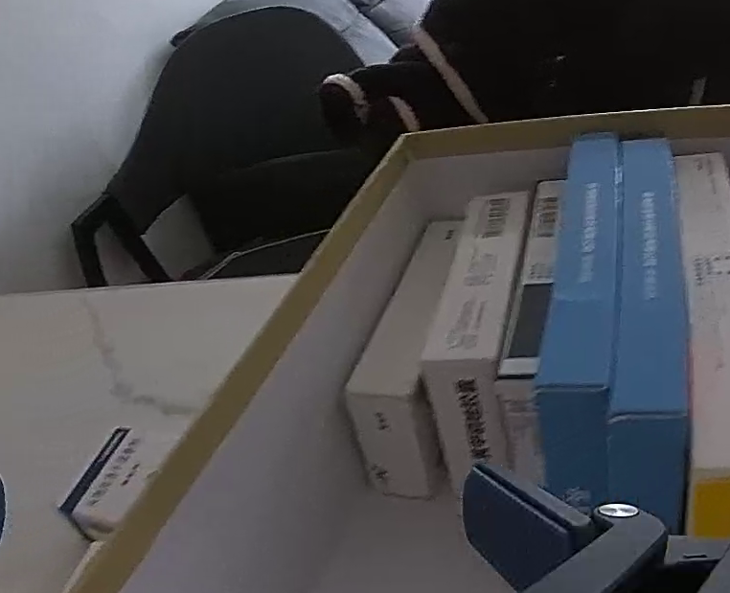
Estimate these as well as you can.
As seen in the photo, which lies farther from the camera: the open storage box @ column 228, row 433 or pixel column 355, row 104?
pixel column 355, row 104
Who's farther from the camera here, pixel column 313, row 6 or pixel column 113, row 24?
pixel column 313, row 6
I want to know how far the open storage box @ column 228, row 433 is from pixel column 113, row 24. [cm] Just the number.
117.1
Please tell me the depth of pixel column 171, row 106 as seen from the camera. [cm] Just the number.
113.7
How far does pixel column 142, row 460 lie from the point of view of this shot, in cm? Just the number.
33.9
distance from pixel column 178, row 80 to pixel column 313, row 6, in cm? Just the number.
59.3
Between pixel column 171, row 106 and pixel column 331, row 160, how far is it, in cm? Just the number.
28.9
